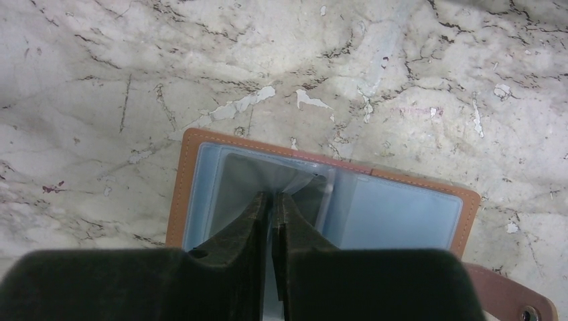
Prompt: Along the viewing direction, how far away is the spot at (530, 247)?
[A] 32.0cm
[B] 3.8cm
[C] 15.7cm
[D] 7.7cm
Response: C

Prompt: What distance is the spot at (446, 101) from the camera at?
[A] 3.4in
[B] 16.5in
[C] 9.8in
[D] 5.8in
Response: D

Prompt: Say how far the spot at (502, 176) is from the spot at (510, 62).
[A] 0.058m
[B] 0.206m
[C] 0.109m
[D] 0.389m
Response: A

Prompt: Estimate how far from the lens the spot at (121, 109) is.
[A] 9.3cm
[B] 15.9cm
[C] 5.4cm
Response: B

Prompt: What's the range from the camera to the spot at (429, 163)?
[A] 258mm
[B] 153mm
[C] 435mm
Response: B

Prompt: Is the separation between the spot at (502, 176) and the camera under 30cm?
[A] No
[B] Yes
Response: B

